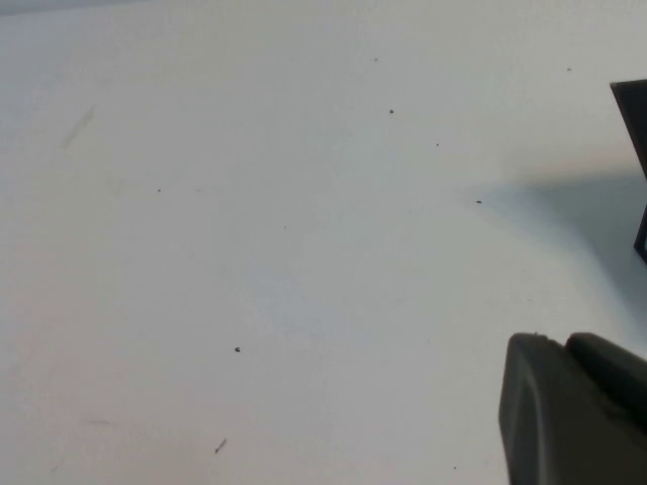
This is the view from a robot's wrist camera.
The real-world distance between the spot at (x=367, y=199) and the spot at (x=111, y=67) is approximately 10.2 inches.
From the spot at (x=603, y=120) to the spot at (x=146, y=460) it is 12.9 inches.
The Euclidean distance from the spot at (x=248, y=338) to the spot at (x=157, y=95) measures 9.3 inches.
The depth of the spot at (x=367, y=199) is 14.1 inches.
